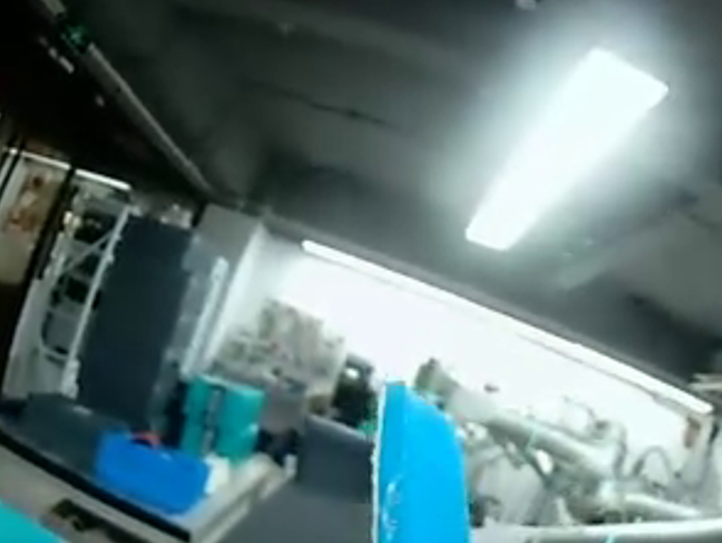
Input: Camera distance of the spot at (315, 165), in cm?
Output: 609.1 centimetres
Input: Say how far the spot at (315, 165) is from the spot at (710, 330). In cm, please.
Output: 501.5 centimetres
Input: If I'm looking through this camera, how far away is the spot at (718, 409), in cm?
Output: 566.9 centimetres
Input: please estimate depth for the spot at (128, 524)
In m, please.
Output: 1.183 metres
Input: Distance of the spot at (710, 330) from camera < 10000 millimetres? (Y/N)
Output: Y
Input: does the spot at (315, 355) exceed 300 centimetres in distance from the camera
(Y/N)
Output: Y
